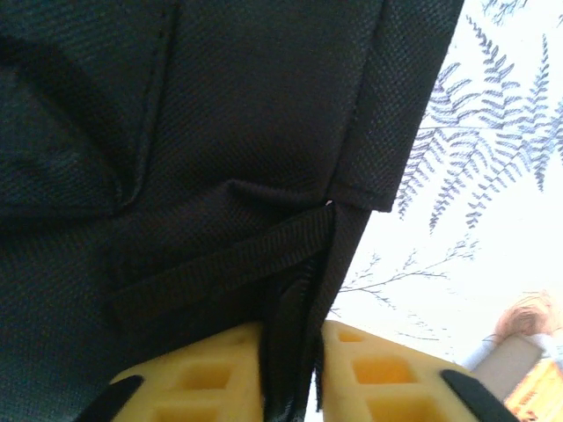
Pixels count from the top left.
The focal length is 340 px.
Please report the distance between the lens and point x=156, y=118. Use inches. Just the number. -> 3.1
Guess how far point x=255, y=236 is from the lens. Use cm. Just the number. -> 8.6
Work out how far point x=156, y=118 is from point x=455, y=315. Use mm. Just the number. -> 168
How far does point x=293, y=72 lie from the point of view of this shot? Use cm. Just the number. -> 8.4
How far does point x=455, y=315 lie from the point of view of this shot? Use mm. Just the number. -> 174
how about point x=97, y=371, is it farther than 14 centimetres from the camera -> Nope
